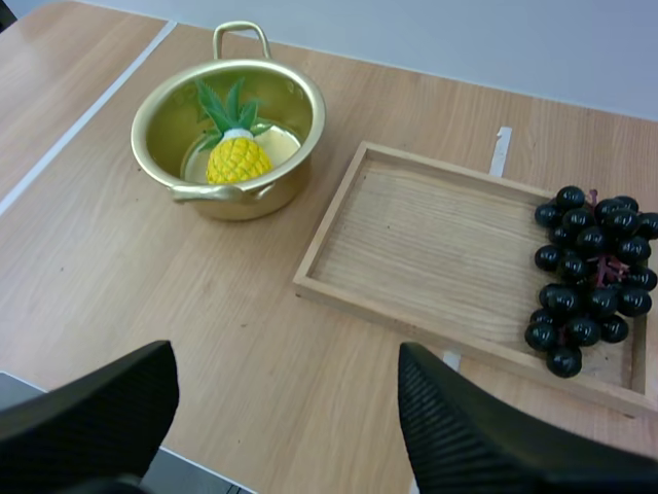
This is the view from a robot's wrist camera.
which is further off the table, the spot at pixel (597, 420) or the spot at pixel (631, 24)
The spot at pixel (631, 24).

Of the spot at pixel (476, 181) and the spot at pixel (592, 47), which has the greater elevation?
The spot at pixel (592, 47).

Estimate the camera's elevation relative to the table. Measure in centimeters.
30.4 cm.

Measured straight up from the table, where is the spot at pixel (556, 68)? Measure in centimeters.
3.6 cm.

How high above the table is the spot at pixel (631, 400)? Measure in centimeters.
2.4 cm.

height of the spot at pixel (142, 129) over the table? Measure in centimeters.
6.8 cm.

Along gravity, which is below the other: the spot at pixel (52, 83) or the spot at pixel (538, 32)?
The spot at pixel (52, 83).

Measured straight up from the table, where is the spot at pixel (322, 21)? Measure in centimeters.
3.8 cm.

